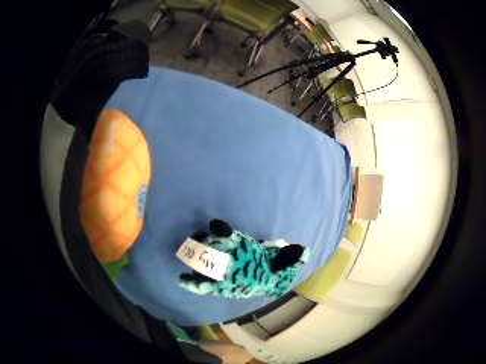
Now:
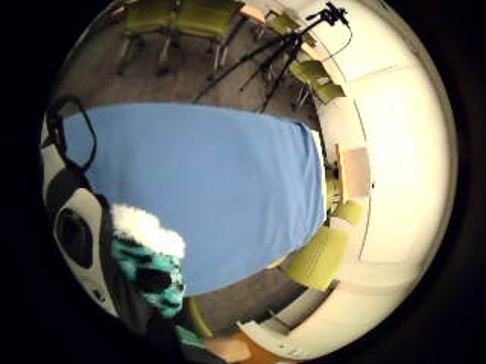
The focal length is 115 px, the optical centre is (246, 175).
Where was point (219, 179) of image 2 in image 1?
[298, 206]
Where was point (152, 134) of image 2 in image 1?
[233, 126]
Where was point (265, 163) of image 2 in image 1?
[327, 187]
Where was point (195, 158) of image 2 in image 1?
[283, 178]
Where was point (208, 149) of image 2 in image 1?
[295, 167]
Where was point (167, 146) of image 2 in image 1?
[255, 153]
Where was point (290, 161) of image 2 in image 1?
[339, 185]
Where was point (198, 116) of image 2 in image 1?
[288, 119]
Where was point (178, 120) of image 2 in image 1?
[268, 117]
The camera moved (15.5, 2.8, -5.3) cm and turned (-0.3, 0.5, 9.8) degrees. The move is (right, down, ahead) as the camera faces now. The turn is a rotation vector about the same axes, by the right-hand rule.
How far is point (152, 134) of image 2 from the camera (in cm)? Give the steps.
In image 1: (233, 126)
Lens distortion: too large to triangulate
Depth by eye ≈ 17.2 cm
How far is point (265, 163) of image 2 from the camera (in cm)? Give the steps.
In image 1: (327, 187)
Lens distortion: too large to triangulate
Depth by eye ≈ 30.8 cm
